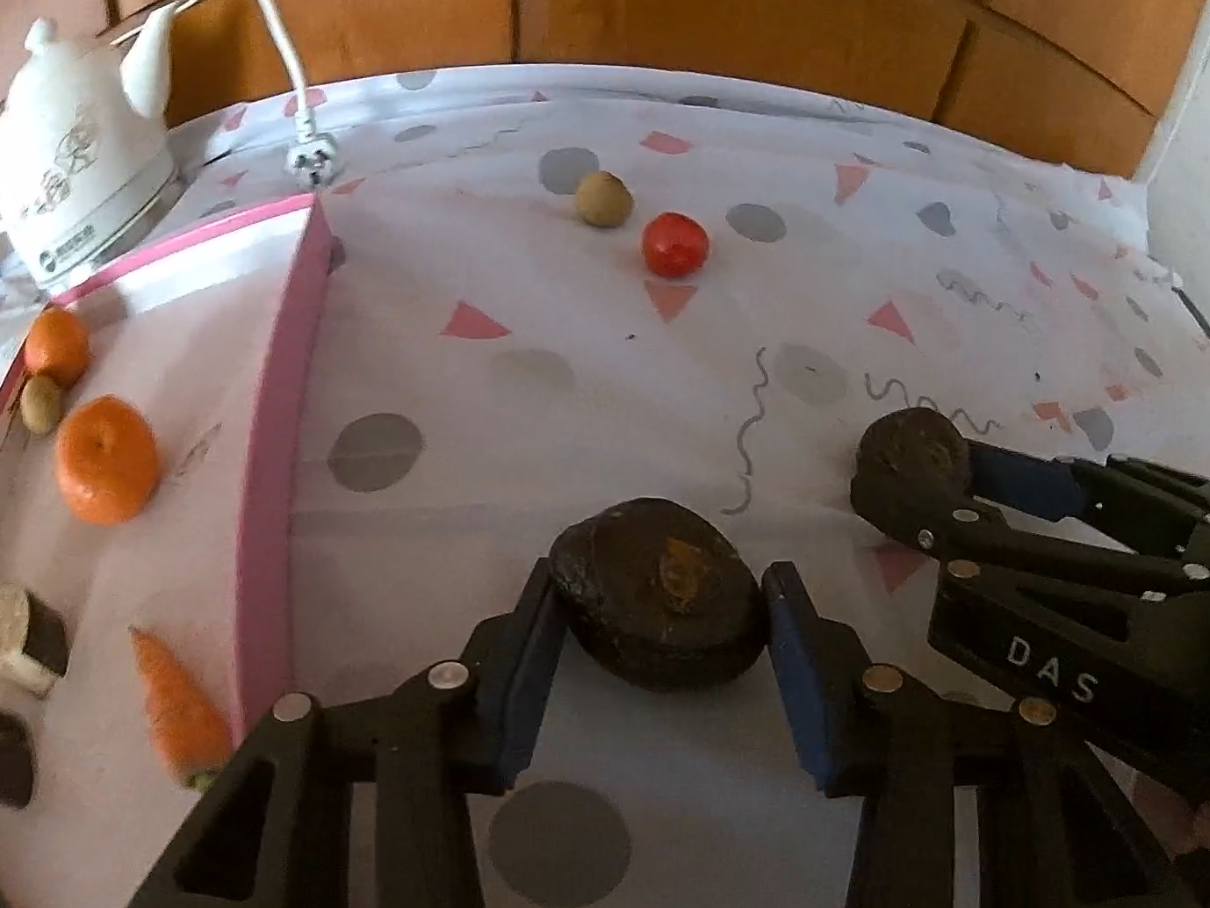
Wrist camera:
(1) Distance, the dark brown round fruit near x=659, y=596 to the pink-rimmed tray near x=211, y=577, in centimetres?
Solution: 12.7 cm
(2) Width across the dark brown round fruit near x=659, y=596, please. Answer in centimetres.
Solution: 3.7 cm
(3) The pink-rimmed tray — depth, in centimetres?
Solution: 10.8 cm
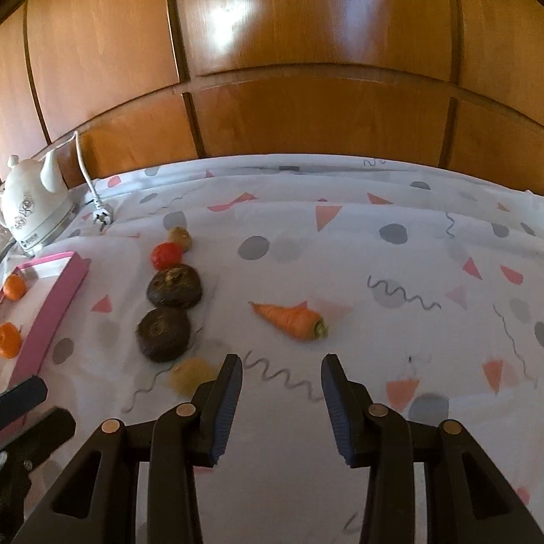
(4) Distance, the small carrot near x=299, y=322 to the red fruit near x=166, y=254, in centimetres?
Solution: 13.8 cm
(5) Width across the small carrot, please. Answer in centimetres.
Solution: 1.8 cm
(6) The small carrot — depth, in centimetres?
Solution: 16.8 cm
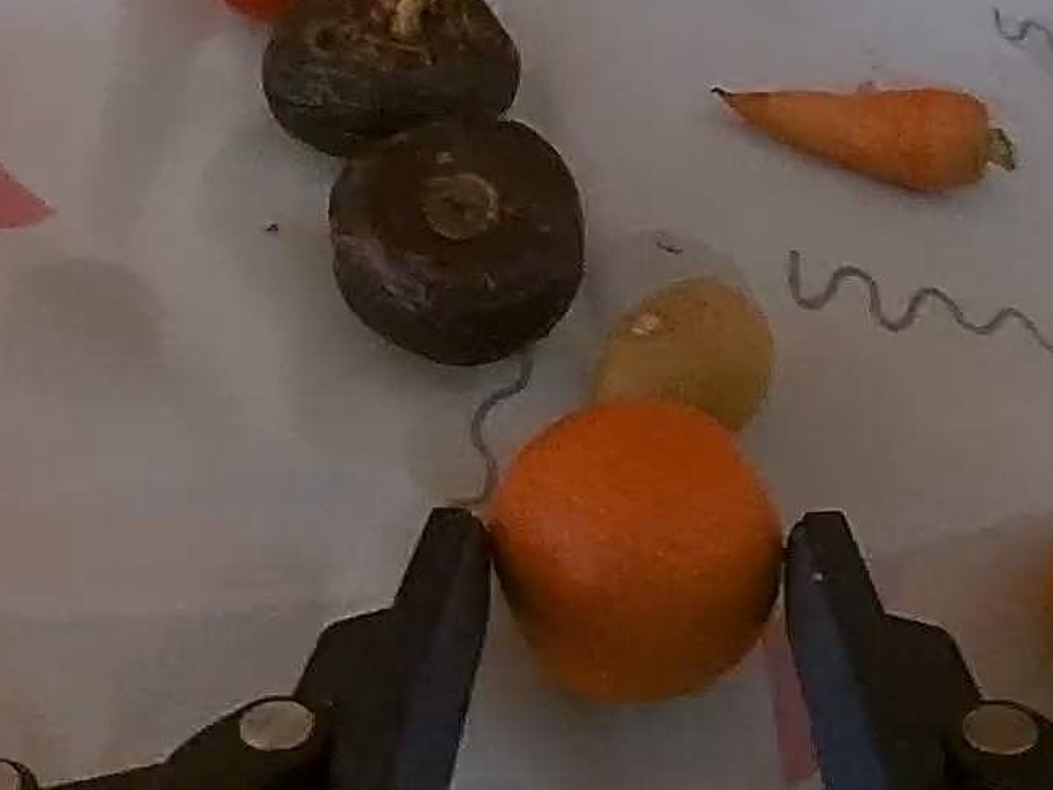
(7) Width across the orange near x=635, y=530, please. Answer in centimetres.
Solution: 3.4 cm
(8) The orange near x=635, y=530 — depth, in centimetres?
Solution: 11.1 cm
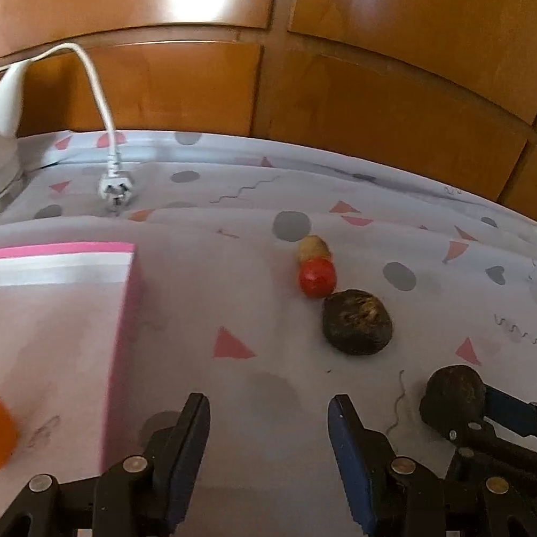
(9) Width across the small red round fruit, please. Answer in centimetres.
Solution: 2.6 cm
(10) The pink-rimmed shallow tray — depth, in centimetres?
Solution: 16.3 cm
